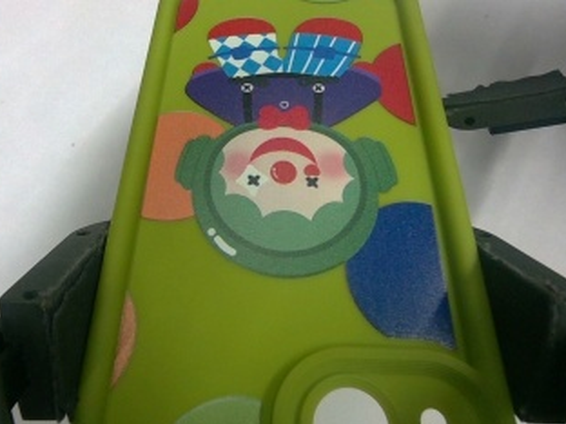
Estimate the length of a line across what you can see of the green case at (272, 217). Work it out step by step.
True size ~ 6.6 cm
Opposite edges: (113, 217), (467, 217)
Size in the image = 467 - 113 = 354 px
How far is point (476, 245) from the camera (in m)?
0.071
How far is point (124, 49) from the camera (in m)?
0.196
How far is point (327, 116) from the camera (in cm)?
8.6
